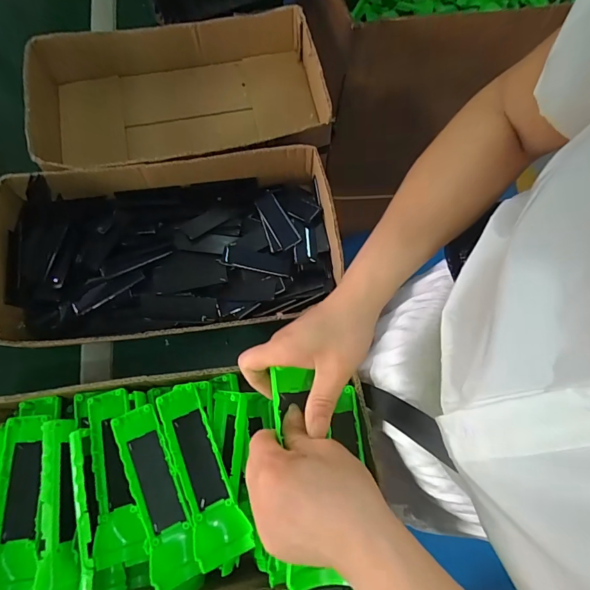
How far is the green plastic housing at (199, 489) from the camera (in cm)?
37.4
